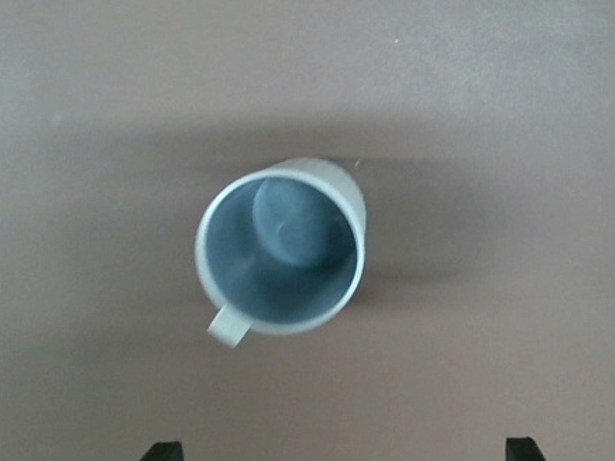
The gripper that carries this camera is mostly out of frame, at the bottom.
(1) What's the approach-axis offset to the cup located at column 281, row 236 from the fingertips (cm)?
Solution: Approx. 21.2 cm
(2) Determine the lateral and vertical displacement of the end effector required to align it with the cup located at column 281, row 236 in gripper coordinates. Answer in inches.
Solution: Left by 2.2 in, up by 1.7 in
